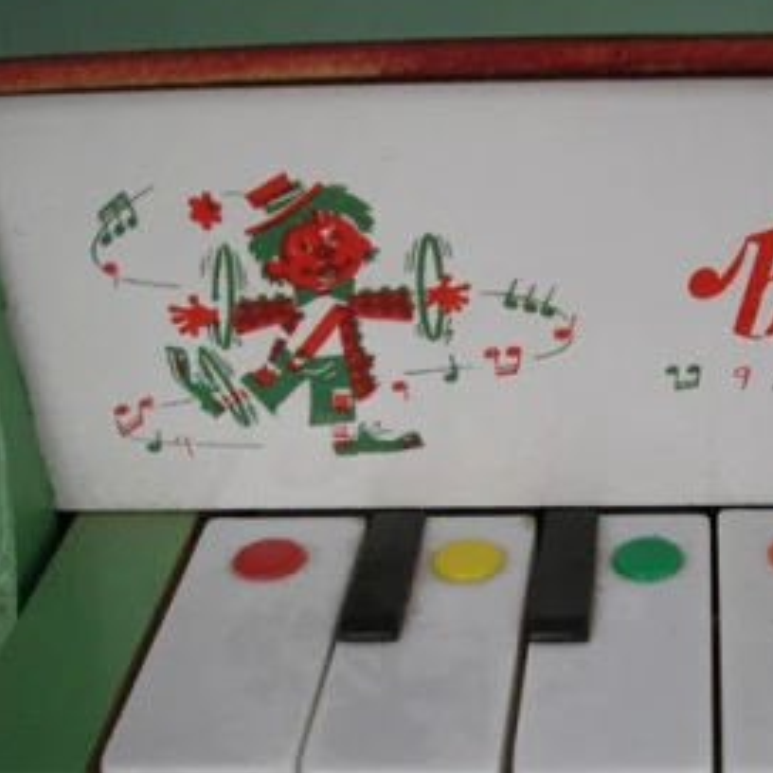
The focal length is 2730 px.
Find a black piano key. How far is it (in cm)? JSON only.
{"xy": [382, 578], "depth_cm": 34.6}
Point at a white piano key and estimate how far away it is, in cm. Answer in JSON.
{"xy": [626, 686], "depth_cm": 33.0}
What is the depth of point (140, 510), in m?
0.36
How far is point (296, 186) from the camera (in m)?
0.34
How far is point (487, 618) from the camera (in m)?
0.34
